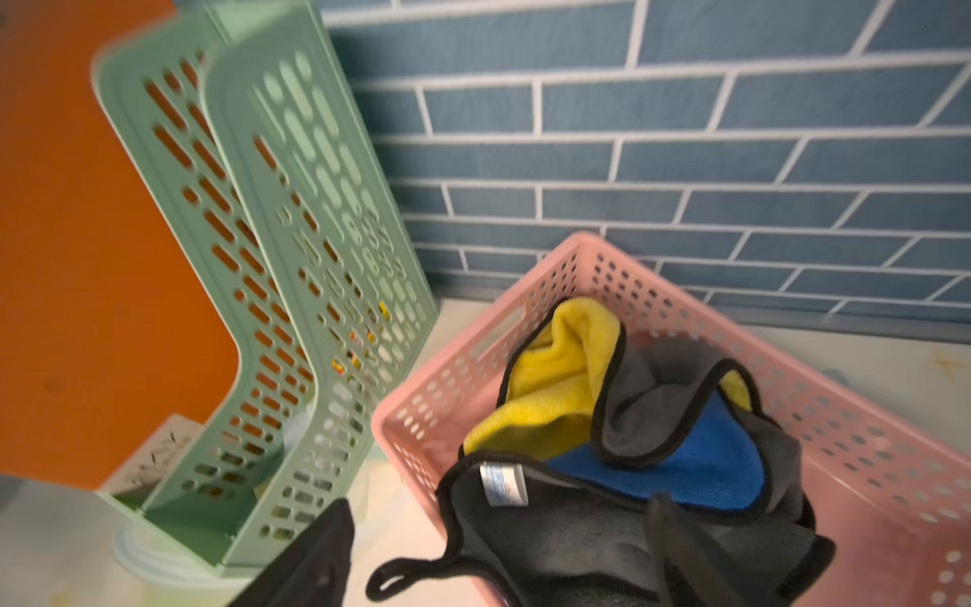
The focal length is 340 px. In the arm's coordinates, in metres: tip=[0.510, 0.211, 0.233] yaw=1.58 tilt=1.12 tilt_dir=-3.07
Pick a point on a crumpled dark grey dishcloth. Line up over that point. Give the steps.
Crumpled dark grey dishcloth: at (557, 540)
Where the gripper would land: (523, 560)
Gap right in the picture ≈ 0.024 m
Gap up in the picture ≈ 0.010 m
Picture right, in the arm's axes = (cos(yaw), sin(yaw)) = (cos(1.58), sin(1.58)) = (-0.009, 1.000)
Picture up, in the arm's axes = (-sin(yaw), cos(yaw)) = (-1.000, -0.009)
Move = gap right * picture right + gap up * picture up = 0.024 * (-0.009, 1.000) + 0.010 * (-1.000, -0.009) = (-0.010, 0.024) m
Target = tip + move = (0.510, 0.211) + (-0.010, 0.024) = (0.500, 0.235) m
Distance to move = sqrt((-0.010)^2 + 0.024^2) = 0.026 m
Already lined up (within 0.02 m)? 0.026 >= 0.02, so no
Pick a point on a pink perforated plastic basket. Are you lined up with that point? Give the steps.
Pink perforated plastic basket: at (840, 419)
Where the gripper would land: (523, 560)
Gap right in the picture ≈ 0.230 m
Gap up in the picture ≈ 0.076 m
Picture right, in the arm's axes = (cos(yaw), sin(yaw)) = (cos(1.58), sin(1.58)) = (-0.009, 1.000)
Picture up, in the arm's axes = (-sin(yaw), cos(yaw)) = (-1.000, -0.009)
Move = gap right * picture right + gap up * picture up = 0.230 * (-0.009, 1.000) + 0.076 * (-1.000, -0.009) = (-0.078, 0.229) m
Target = tip + move = (0.510, 0.211) + (-0.078, 0.229) = (0.432, 0.440) m
Distance to move = sqrt((-0.078)^2 + 0.229^2) = 0.242 m
Lined up (within 0.02 m)? 0.242 >= 0.02, so no
